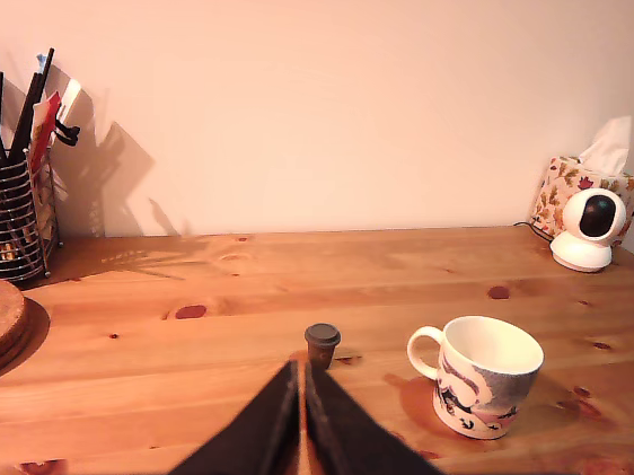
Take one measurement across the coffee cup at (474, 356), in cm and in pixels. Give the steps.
Actual span ≈ 10.8 cm
Edge pixels: (440, 419), (495, 318)
Span in pixels = √((495 - 440)² + (419 - 318)²) = 115 px
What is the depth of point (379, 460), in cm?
8.0
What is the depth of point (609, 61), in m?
0.781
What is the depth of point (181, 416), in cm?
45.4
